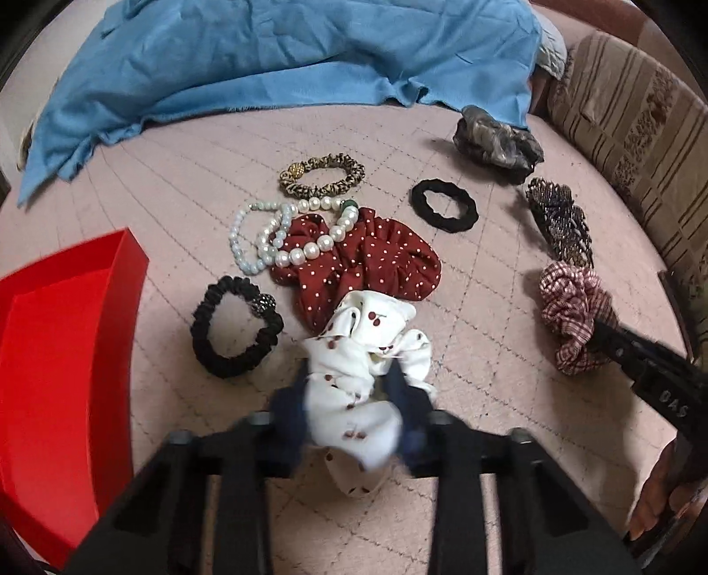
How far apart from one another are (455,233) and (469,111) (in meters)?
0.13

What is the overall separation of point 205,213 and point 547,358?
268 millimetres

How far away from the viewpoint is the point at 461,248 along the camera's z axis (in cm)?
18.4

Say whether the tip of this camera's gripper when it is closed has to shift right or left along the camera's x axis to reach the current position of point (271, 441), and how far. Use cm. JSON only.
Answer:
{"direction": "left", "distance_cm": 2.4}

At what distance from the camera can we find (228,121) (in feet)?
0.84

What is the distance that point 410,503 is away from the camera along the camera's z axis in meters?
0.10

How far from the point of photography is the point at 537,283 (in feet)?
0.58

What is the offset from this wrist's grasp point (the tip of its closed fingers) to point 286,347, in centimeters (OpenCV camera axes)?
(-3.4, -0.8, 0.8)

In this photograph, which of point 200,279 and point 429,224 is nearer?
point 200,279

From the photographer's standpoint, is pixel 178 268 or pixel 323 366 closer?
pixel 323 366

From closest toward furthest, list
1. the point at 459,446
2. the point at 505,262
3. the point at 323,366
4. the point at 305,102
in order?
the point at 459,446
the point at 323,366
the point at 505,262
the point at 305,102

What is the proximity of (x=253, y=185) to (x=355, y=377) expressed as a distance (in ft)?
0.58

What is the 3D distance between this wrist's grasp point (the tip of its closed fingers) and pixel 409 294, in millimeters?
54

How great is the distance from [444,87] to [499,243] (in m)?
0.34

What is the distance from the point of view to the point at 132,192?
19.1 cm

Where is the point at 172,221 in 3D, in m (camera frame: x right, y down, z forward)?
(-0.141, -0.059, 0.174)

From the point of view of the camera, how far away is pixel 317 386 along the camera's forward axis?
0.09 metres

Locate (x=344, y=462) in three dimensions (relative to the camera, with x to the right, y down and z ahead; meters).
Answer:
(-0.003, 0.062, 0.089)

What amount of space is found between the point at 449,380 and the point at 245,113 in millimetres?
359

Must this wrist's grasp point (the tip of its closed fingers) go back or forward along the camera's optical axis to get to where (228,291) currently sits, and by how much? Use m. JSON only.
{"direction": "forward", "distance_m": 0.020}

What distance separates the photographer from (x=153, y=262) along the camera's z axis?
15.6 cm

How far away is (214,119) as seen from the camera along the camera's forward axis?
0.862 feet

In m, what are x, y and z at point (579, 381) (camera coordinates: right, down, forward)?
(0.162, 0.061, 0.136)

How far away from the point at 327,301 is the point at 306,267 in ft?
0.07

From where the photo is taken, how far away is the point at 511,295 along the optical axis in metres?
0.17

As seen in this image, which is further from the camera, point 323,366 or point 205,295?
point 205,295

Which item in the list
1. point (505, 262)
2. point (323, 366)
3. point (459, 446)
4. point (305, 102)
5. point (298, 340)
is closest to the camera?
point (459, 446)
